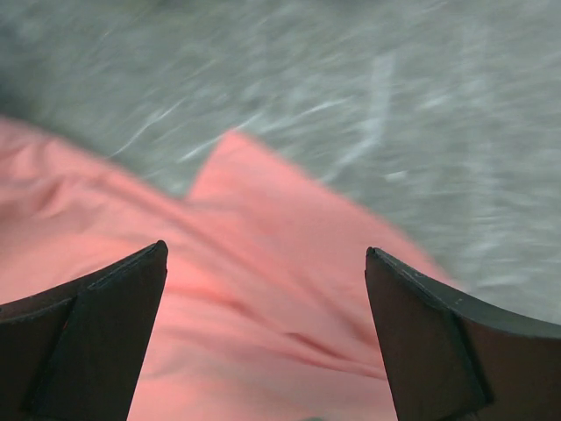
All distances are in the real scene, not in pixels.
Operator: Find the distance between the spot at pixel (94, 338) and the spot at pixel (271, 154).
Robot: 239 millimetres
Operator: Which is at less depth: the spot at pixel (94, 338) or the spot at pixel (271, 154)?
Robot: The spot at pixel (94, 338)
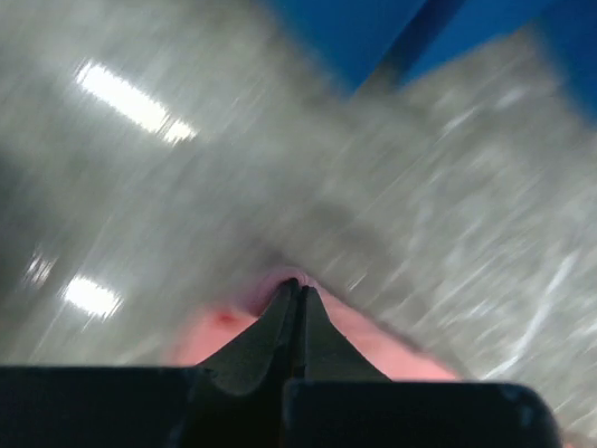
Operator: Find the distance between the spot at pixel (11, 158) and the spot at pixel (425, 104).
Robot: 228 millimetres
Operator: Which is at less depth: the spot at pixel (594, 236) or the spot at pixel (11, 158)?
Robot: The spot at pixel (11, 158)
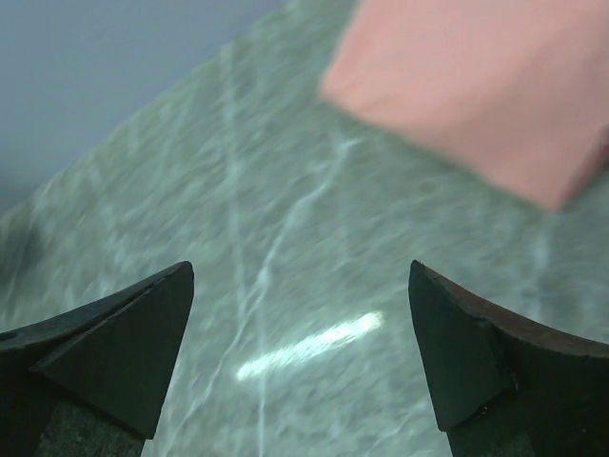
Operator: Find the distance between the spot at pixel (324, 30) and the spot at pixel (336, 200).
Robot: 177 millimetres
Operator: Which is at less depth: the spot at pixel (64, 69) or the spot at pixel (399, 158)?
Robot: The spot at pixel (399, 158)
